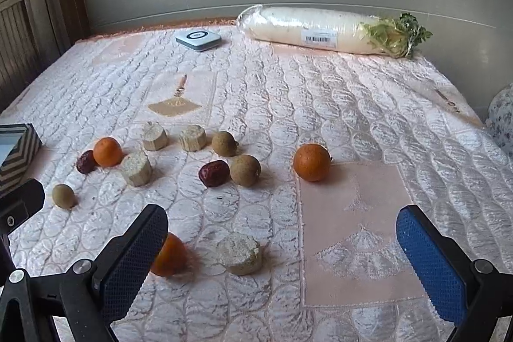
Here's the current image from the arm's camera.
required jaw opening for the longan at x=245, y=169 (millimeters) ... 26
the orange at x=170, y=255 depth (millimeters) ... 162
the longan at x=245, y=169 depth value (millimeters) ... 226
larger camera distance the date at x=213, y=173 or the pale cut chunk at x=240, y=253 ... date
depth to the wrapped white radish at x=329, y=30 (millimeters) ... 424
